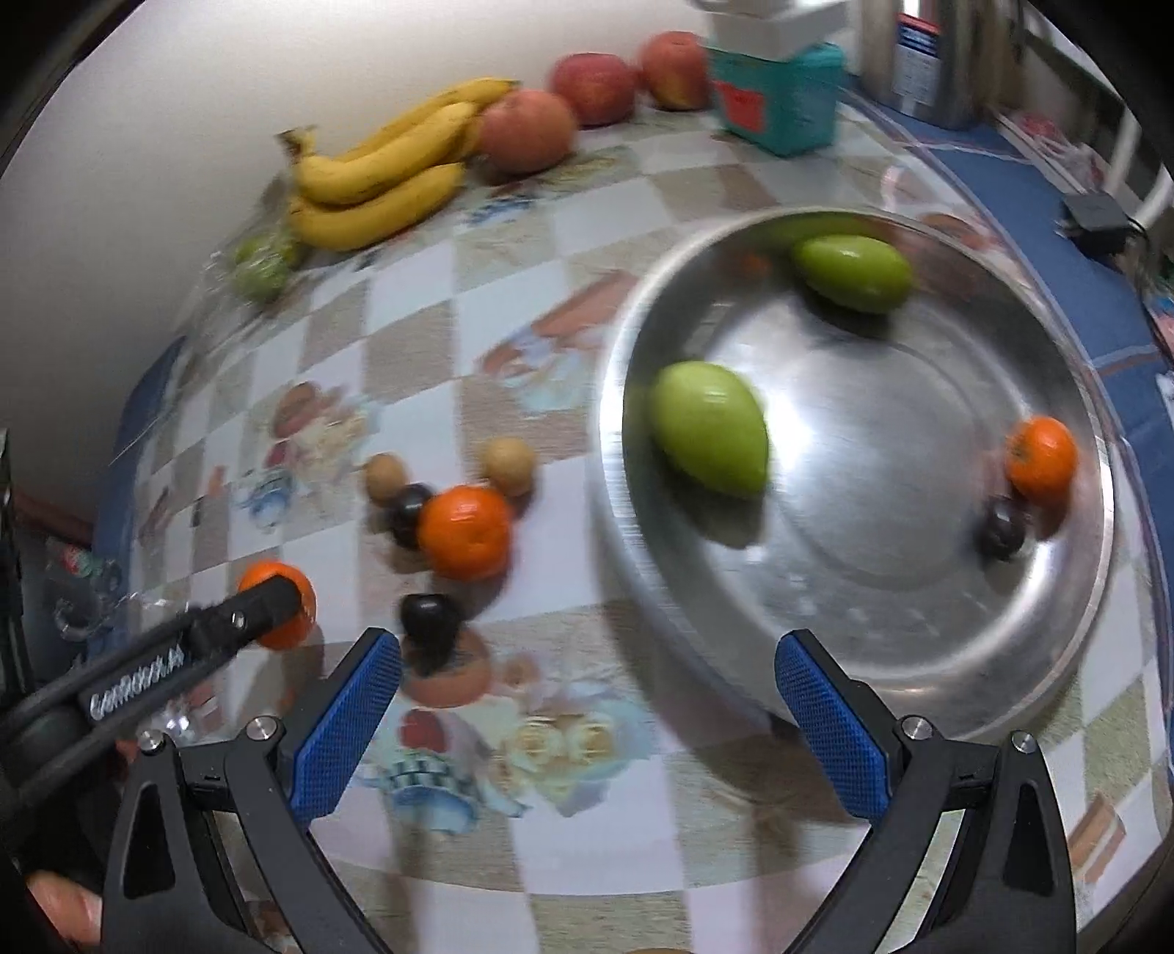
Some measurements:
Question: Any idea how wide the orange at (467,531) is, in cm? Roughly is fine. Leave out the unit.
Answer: 4

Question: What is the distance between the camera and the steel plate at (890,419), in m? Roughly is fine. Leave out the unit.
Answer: 0.16

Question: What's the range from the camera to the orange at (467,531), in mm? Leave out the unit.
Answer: 158

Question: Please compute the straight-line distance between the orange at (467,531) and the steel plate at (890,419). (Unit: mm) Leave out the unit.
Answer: 177

